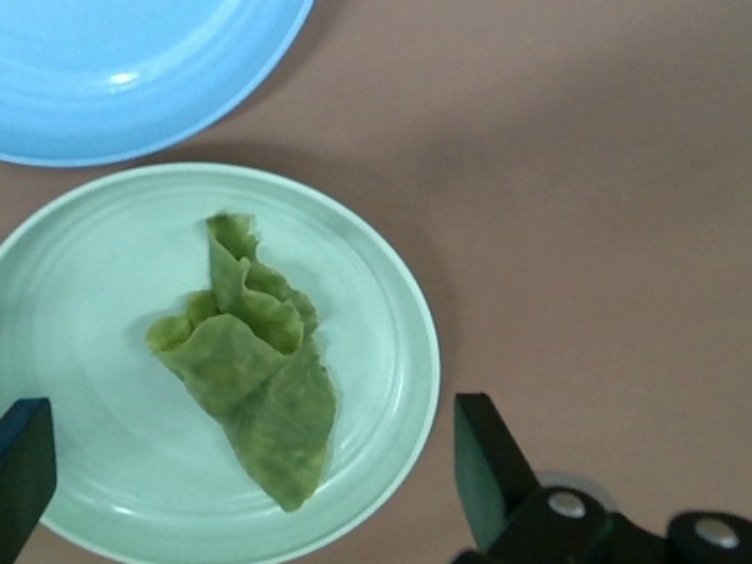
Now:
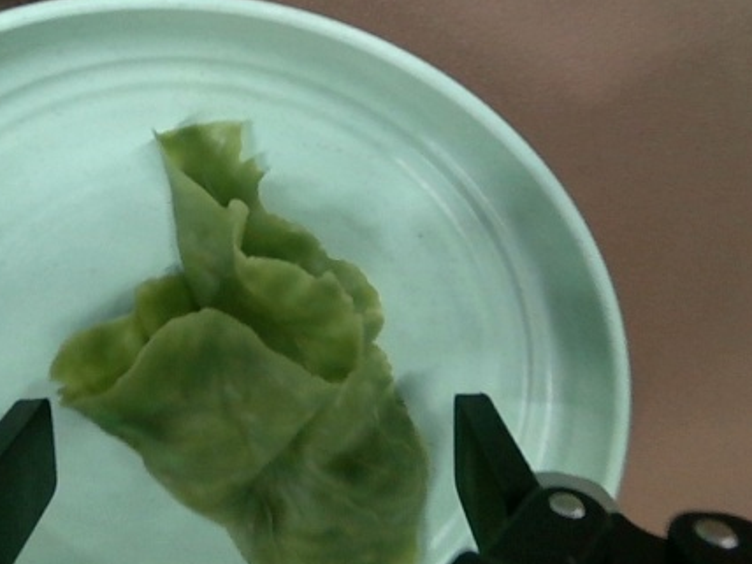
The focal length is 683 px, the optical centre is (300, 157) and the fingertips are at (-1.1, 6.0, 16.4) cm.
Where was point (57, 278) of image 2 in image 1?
[143, 286]
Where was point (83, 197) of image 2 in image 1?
[162, 245]
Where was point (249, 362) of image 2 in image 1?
[244, 341]
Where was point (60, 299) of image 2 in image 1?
[143, 297]
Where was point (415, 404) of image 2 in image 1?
[332, 370]
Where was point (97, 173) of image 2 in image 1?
[171, 233]
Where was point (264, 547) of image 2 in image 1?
[242, 437]
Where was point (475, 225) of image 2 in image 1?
[370, 279]
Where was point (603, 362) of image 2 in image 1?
[429, 358]
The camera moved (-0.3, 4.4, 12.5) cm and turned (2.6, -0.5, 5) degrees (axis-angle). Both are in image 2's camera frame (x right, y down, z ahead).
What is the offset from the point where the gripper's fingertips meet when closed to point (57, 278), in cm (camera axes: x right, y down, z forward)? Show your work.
Same point in image 1: (143, 286)
Lens distortion: small
Corrected for the turn = (143, 286) rotated by (-2.6, 0.5, -5) degrees = (161, 331)
Disparity in x = 161 - 57 = 104 px
Pixels from centre = 161 - 300 = -139 px
Depth = (focal length · move right - pixels from centre · move ahead) / disparity = (683 · (-0.3) - (-139) · 12.5) / 104 = (-204.9 - (-1737.5)) / 104 = 1532.6 / 104 = 14.7 cm
Right of the camera = (x - centre x) · depth / focal length = (57 - 300) · 14.7 / 683 = -5.2 cm
Down from the camera = (y - centre y) · depth / focal length = (278 - 157) · 14.7 / 683 = 2.6 cm
From the fingertips = (right, down, depth) - fingertips = (-5.2, 2.6, 14.7) - (-1.1, 6.0, 16.4) = (-4.1, -3.4, -1.7) cm
Would the fingertips close on that exact spot? no
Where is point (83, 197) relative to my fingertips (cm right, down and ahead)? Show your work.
Same point in image 1: (162, 245)
Lens distortion: small
Corrected for the turn = (162, 245) rotated by (-2.6, 0.5, -5) degrees = (177, 288)
Disparity in x = 177 - 83 = 94 px
Pixels from centre = 177 - 300 = -123 px
Depth = (focal length · move right - pixels from centre · move ahead) / disparity = (683 · (-0.3) - (-123) · 12.5) / 94 = (-204.9 - (-1537.5)) / 94 = 1332.6 / 94 = 14.2 cm
Right of the camera = (x - centre x) · depth / focal length = (83 - 300) · 14.2 / 683 = -4.5 cm
Down from the camera = (y - centre y) · depth / focal length = (197 - 157) · 14.2 / 683 = 0.8 cm
From the fingertips = (right, down, depth) - fingertips = (-4.5, 0.8, 14.2) - (-1.1, 6.0, 16.4) = (-3.4, -5.2, -2.2) cm
Would the fingertips close on that exact spot? no
